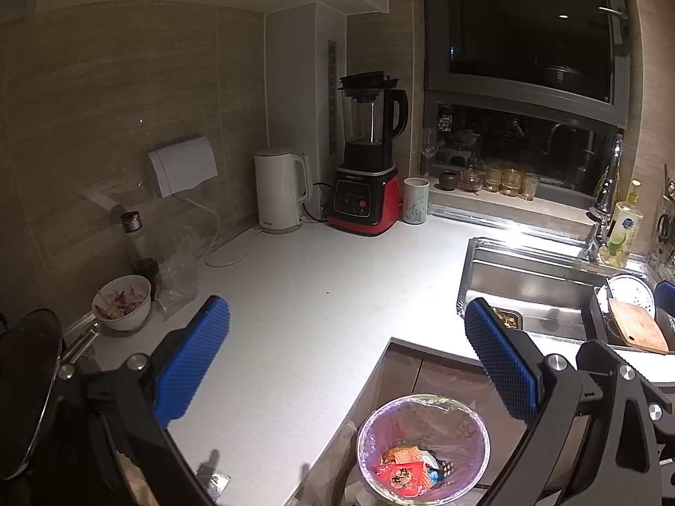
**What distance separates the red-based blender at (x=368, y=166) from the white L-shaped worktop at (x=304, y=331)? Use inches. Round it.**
about 20 in

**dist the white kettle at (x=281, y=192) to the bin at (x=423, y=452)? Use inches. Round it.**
about 34 in

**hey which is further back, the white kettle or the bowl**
the white kettle

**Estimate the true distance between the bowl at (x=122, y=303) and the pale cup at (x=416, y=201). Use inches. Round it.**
about 35 in

